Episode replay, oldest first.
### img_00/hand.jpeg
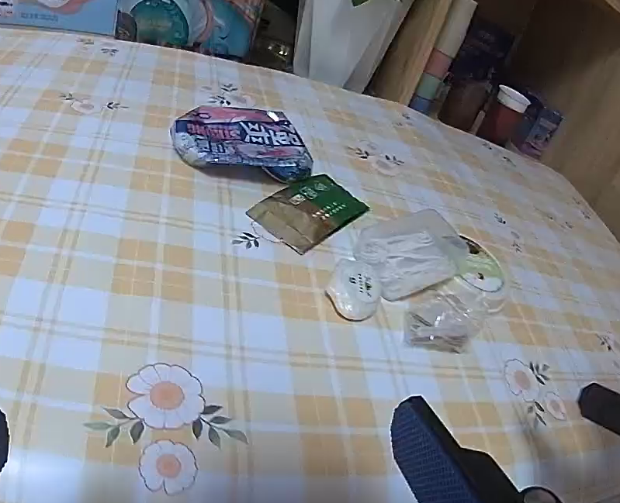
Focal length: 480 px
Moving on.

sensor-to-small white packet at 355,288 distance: 31.3 cm
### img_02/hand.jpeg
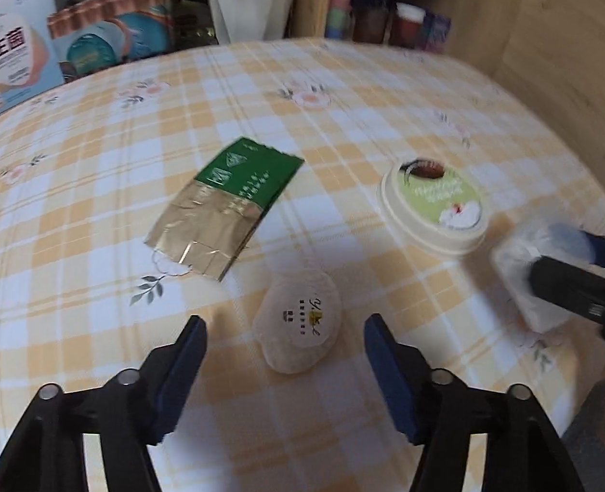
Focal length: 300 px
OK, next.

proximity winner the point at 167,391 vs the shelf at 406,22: the point at 167,391
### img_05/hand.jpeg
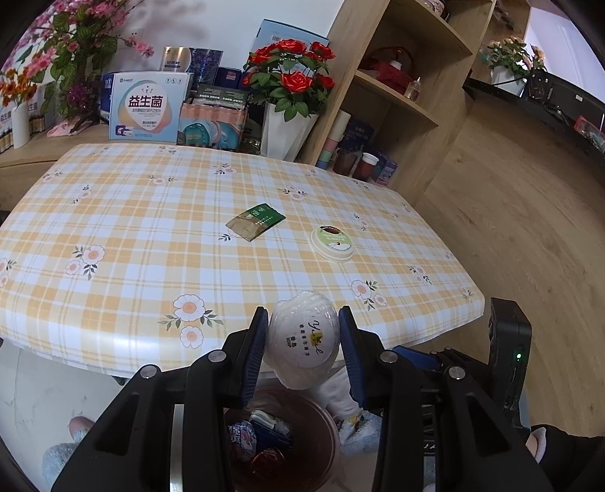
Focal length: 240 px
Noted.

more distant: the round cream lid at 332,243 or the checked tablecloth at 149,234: the round cream lid
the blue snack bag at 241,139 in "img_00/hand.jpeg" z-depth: 39.7 cm
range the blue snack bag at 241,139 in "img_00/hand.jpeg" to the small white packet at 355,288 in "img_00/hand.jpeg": 16.9 cm
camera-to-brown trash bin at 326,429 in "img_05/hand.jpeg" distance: 38.6 cm
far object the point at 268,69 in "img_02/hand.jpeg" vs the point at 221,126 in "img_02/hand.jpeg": the point at 268,69 in "img_02/hand.jpeg"
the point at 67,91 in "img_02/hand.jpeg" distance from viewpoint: 26.9 cm
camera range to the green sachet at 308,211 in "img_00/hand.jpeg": 37.2 cm
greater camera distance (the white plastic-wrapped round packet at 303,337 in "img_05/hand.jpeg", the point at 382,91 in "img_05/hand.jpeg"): the point at 382,91 in "img_05/hand.jpeg"
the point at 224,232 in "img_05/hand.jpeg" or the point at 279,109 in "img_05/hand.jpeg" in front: the point at 224,232 in "img_05/hand.jpeg"
